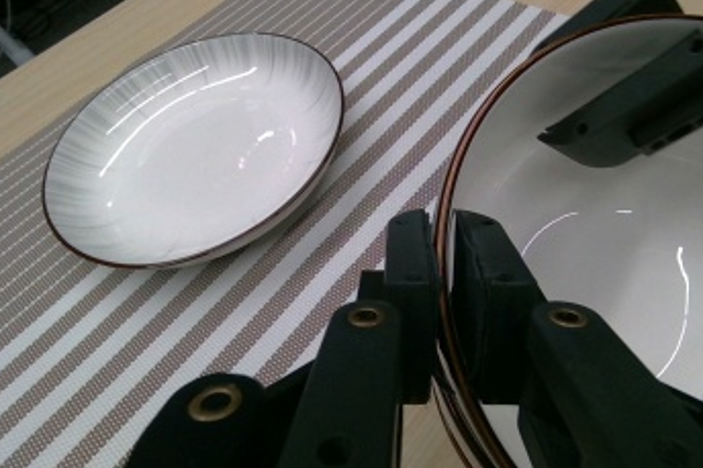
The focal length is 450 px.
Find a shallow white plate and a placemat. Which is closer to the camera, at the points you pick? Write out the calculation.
Shallow white plate: at (193, 152), depth ~ 28.6 cm
Placemat: at (95, 336), depth ~ 23.2 cm
Compare the depths: 23.2 < 28.6
Closer to the camera: placemat
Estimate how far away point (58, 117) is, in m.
0.337
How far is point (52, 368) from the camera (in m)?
0.225
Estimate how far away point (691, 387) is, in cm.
13.6
